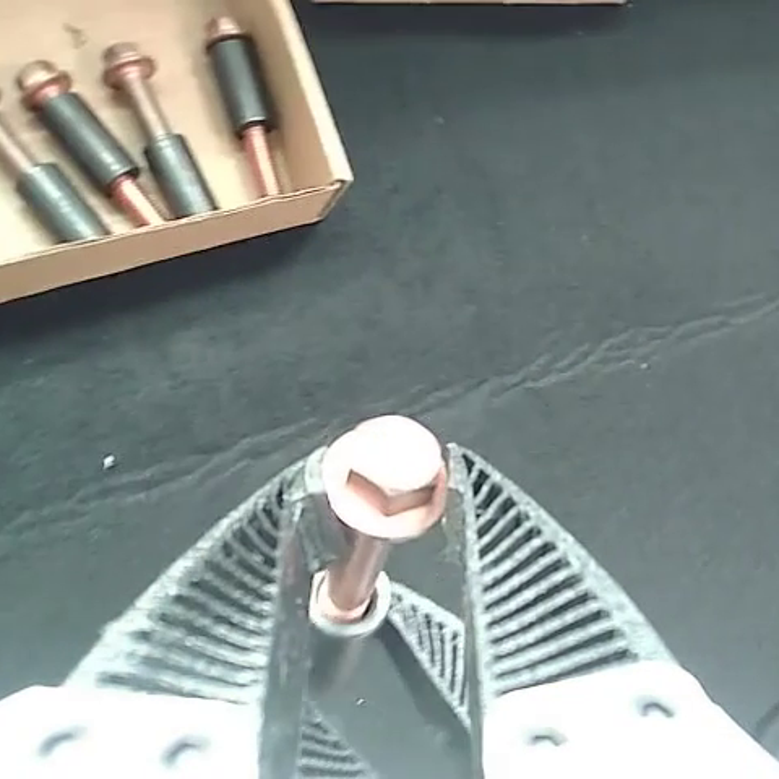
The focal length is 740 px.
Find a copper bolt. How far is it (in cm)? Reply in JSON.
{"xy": [383, 471], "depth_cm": 11.7}
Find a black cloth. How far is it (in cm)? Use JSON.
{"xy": [646, 247], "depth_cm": 32.5}
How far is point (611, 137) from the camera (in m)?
0.326
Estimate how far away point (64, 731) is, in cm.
7.0
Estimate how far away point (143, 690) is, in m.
0.078
